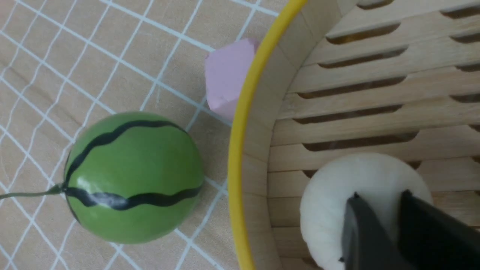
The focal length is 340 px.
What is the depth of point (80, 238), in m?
0.268
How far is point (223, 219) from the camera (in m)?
0.219
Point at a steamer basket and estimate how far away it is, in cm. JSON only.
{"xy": [374, 113], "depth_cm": 17.2}
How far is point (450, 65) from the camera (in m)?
0.162
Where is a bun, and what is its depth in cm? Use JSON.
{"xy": [338, 194], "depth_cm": 12.0}
